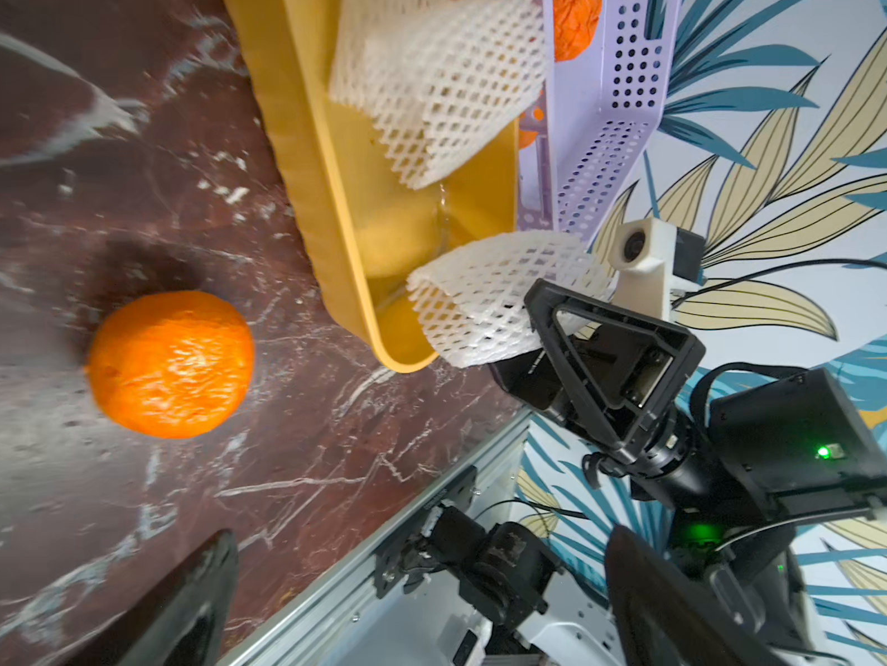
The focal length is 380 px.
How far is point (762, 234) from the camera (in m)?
0.47
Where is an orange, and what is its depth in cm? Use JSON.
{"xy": [170, 362], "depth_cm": 15.3}
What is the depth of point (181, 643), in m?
0.07
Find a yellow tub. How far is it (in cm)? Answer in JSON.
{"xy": [371, 231], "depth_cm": 26.9}
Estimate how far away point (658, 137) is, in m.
0.53
